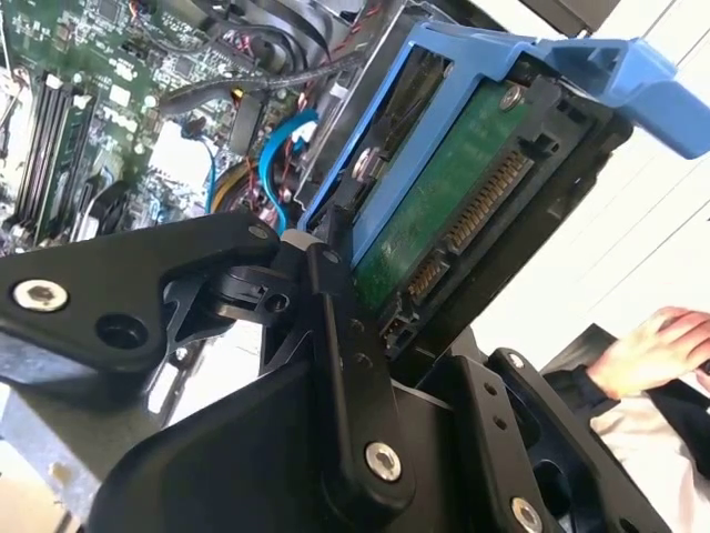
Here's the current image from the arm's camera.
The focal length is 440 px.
- Report the depth value at pixel <677, 341>. Report lengths in centimetres.
= 59.7
- How far is pixel <336, 453> from me, looking through this camera in centimetres?
= 6.5
- Please tell me whether pixel <549, 359> or pixel <237, 300> is farther from the camera.
= pixel <549, 359>
- How far into the scene is pixel <384, 106>, counting from the camera in centimetres?
= 17.5
- How far is pixel <237, 300> away from pixel <384, 106> in centimetres?
= 10.9
- For this image, is pixel <83, 340> less than 10 cm away from the camera? (yes/no)
= Yes
- the depth at pixel <146, 249> in centimetres?
= 8.4
